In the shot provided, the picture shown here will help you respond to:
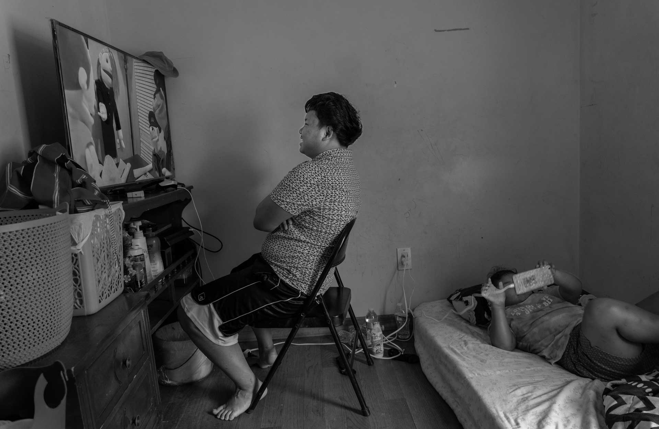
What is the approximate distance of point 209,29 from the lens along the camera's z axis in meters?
2.27

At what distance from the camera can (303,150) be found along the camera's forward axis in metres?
1.86

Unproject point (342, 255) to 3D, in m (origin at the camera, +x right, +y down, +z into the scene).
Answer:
(0.05, 0.17, 1.78)

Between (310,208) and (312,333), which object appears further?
(312,333)

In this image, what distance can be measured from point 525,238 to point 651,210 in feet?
2.20

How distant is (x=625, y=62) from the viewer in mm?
2104

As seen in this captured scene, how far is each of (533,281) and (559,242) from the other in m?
0.92

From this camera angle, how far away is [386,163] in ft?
7.99

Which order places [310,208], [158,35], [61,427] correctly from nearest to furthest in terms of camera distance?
[61,427]
[310,208]
[158,35]

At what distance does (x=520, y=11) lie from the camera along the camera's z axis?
7.85 ft

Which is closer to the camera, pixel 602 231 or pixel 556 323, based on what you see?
pixel 556 323

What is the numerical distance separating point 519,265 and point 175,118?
2158mm

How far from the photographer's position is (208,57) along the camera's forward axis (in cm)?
229

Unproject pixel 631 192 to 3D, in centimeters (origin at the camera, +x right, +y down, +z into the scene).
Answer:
(149, -11, 213)

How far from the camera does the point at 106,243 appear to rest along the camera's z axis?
48.3 inches

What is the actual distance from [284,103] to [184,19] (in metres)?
0.67

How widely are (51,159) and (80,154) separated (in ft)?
1.08

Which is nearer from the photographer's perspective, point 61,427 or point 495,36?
point 61,427

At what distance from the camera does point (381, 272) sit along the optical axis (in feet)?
8.25

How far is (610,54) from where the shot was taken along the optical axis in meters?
2.20

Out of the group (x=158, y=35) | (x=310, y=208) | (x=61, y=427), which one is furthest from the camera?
(x=158, y=35)

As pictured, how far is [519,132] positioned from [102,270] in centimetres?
224

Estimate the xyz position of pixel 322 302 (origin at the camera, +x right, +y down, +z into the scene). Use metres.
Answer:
(-0.03, 0.35, 1.74)
